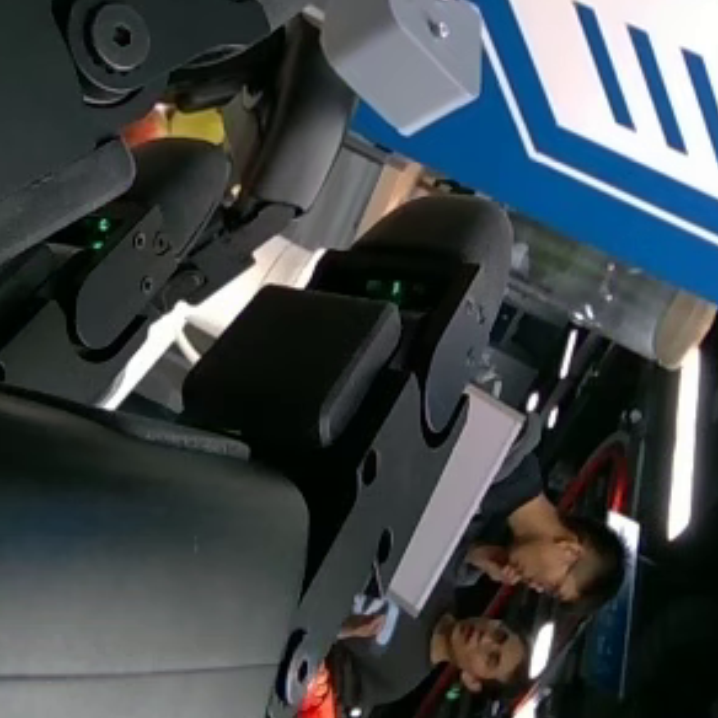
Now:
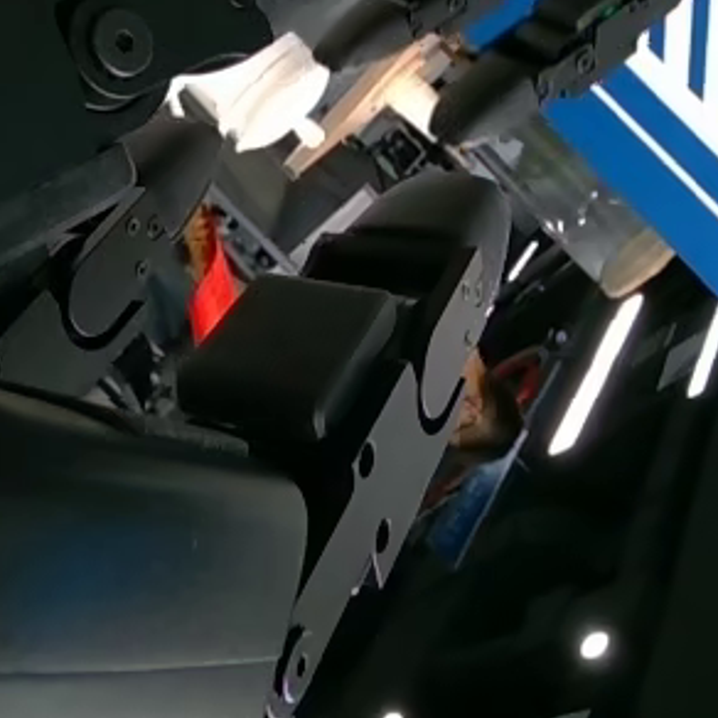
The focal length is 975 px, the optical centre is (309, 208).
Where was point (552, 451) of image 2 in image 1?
[670, 536]
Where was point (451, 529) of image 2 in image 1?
[603, 655]
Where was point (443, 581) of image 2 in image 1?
[614, 715]
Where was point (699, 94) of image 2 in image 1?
[681, 149]
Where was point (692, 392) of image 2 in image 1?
out of view
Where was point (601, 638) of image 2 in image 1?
out of view
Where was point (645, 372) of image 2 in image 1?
out of view
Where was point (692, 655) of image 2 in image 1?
out of view
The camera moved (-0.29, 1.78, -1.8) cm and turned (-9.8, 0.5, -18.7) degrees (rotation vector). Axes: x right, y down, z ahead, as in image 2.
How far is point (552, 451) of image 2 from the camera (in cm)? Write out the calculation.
Match in image 1: (670, 536)
Lens distortion: small
Without the rotation = (670, 536) rotated by (9.8, -0.5, 18.7) degrees = (551, 451)
Shift in x = 551 - 552 = -1 px, too small to triangulate
Depth by eye: about 477.2 cm
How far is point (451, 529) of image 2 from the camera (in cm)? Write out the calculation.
Match in image 1: (603, 655)
Lens distortion: small
Without the rotation = (603, 655) rotated by (9.8, -0.5, 18.7) degrees = (453, 531)
Shift in x = 453 - 451 = 2 px, too small to triangulate
Depth by eye: about 457.5 cm
